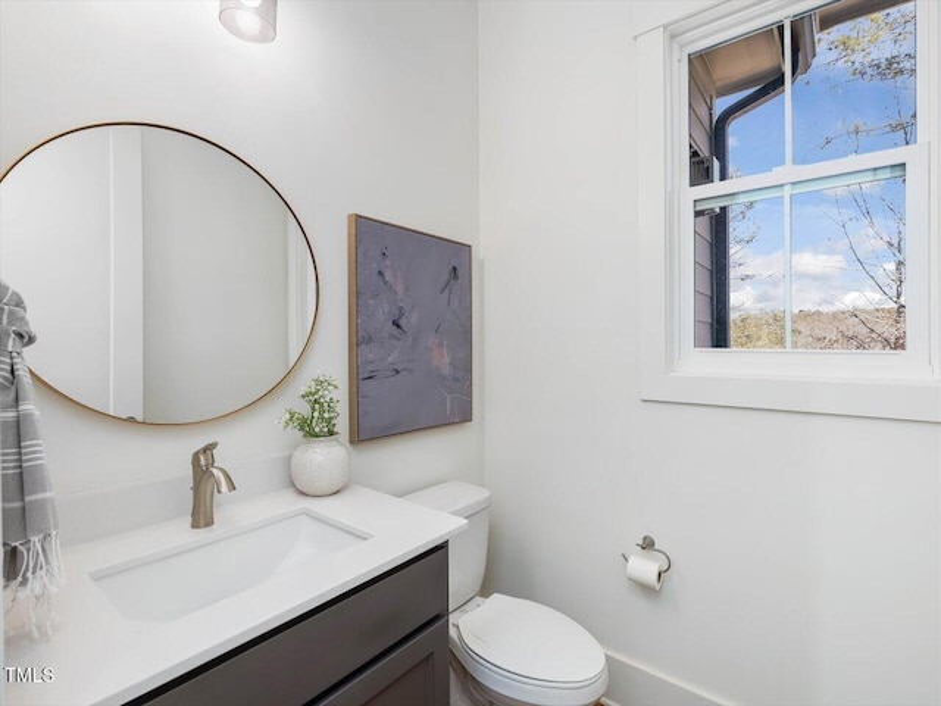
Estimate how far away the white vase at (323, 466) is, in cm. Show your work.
Edge pixels: (320, 437), (320, 497)
True span ≈ 15.7 cm
Span in pixels = 497 - 437 = 60 px
Focal length ≈ 470 px
Depth = focal length * true span / span in pixels = 470 * 15.7 / 60 = 123.0 cm
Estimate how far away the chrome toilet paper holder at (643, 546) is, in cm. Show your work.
Edge pixels: (638, 542), (666, 573)
True span ≈ 13.9 cm
Span in pixels = sqrt((666 - 638)^2 + (573 - 542)^2) = 42 px
Depth = focal length * true span / span in pixels = 470 * 13.9 / 42 = 155.5 cm
